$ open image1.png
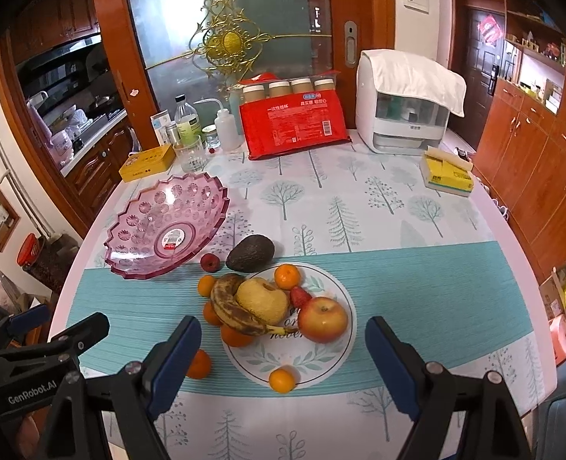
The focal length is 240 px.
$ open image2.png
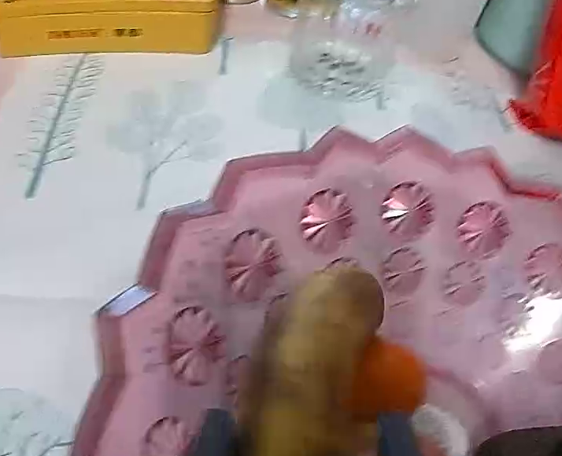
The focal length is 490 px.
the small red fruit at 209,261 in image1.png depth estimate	38.6 cm
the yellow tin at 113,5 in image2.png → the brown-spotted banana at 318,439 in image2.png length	33.8 cm
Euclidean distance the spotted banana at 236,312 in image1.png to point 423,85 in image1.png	63.4 cm
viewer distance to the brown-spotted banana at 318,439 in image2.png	10.3 cm
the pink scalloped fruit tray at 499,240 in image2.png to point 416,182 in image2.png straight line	5.5 cm
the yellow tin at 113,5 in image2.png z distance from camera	32.3 cm
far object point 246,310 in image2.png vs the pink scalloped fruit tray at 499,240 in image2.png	the pink scalloped fruit tray at 499,240 in image2.png
